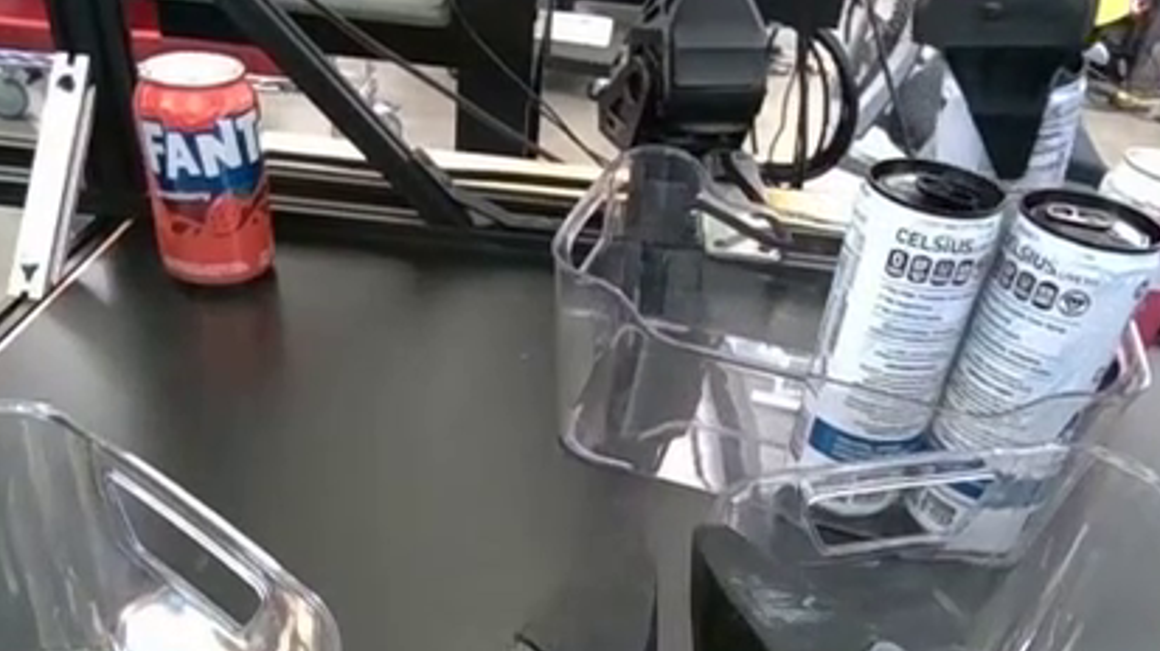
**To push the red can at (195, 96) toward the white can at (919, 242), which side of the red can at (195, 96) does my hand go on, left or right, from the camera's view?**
Left

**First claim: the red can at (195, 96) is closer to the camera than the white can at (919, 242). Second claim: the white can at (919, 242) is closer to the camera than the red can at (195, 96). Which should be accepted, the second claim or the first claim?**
The second claim

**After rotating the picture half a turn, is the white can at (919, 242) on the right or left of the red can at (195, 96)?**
Left

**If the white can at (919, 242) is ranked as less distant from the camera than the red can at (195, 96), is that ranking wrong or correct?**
Correct

